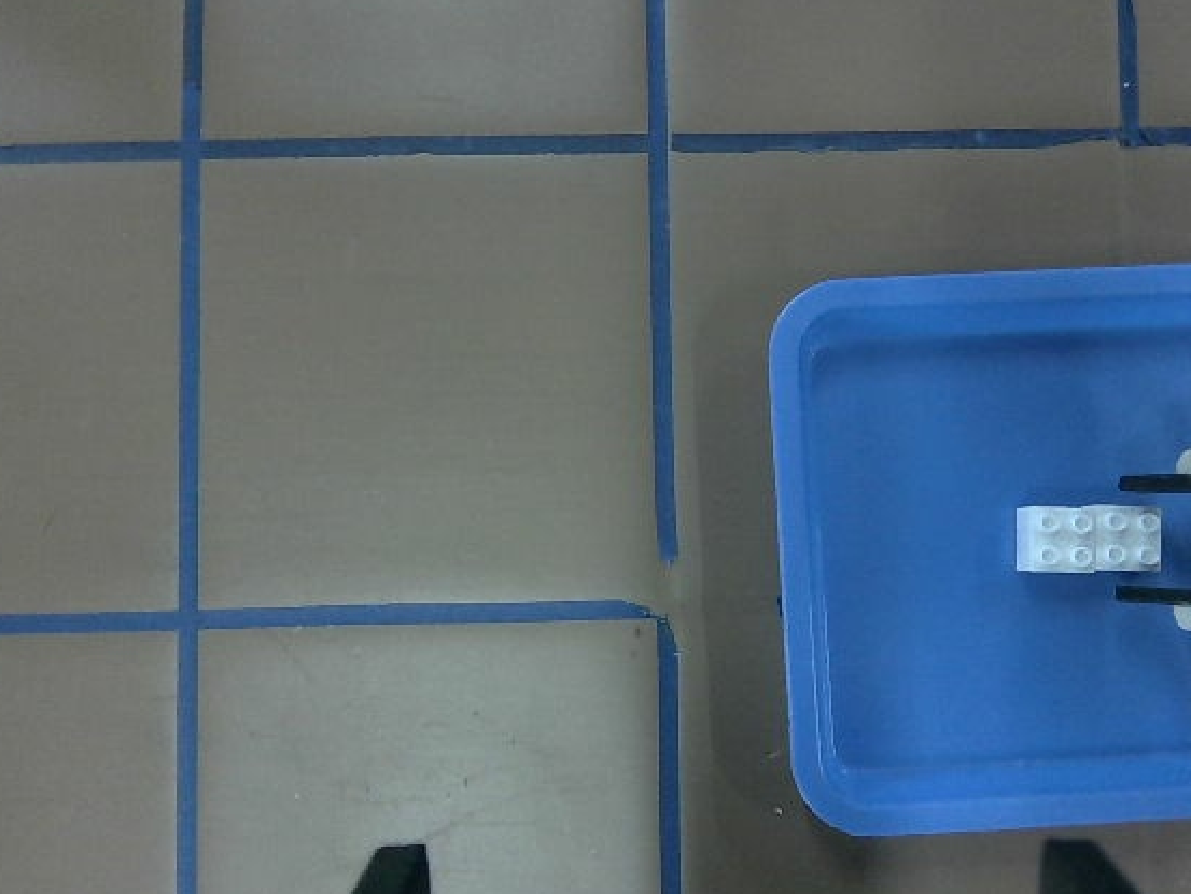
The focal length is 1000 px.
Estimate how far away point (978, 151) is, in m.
0.518
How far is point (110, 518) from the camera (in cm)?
50.4
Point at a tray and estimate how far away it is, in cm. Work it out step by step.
Location: (970, 694)
Endpoints: (1041, 273), (1073, 821)
Size in the image = sqrt((1073 - 1041)^2 + (821 - 273)^2) = 549 px
Actual size: about 26.2 cm
Distance = focal length * actual size / size in the image = 1000 * 26.2 / 549 = 47.7 cm
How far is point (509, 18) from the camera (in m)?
0.519
